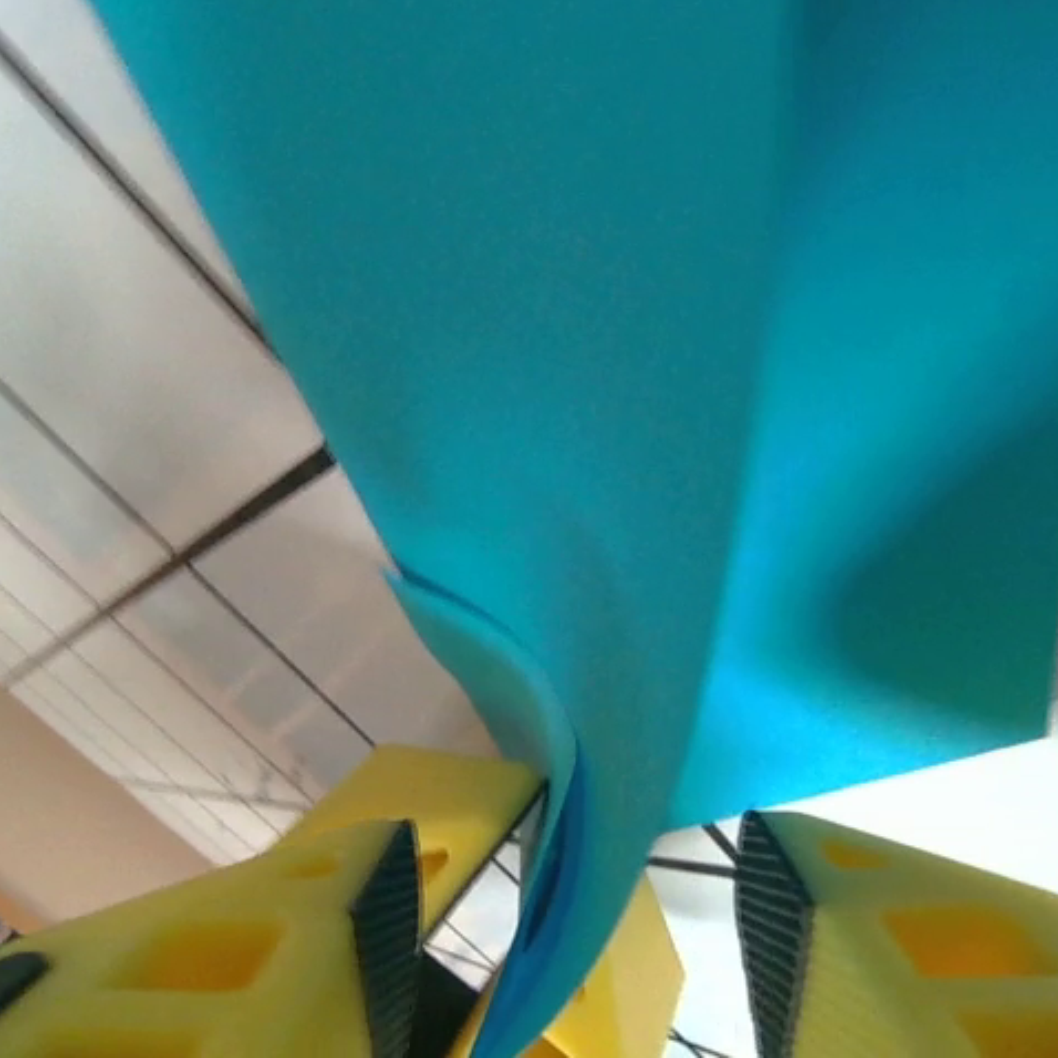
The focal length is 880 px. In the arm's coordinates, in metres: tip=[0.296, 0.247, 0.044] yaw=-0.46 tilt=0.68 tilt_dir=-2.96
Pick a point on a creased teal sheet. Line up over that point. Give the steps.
Creased teal sheet: at (676, 310)
Where the gripper would land: (706, 657)
Error right in the image ≈ -0.009 m
Error up in the image ≈ 0.048 m
Image right, in the arm's axes = (cos(yaw), sin(yaw)) = (cos(-0.46), sin(-0.46)) = (0.896, -0.444)
Image up, in the arm's axes = (-sin(yaw), cos(yaw)) = (0.444, 0.896)
Move = error right · image right + error up · image up = -0.009 · (0.896, -0.444) + 0.048 · (0.444, 0.896) = (0.013, 0.047) m
New position = tip + move = (0.296, 0.247) + (0.013, 0.047) = (0.309, 0.294) m
Distance to move = √(0.013² + 0.047²) = 0.049 m
Lined up already (within 0.02 m)? 0.049 ≥ 0.02, so no
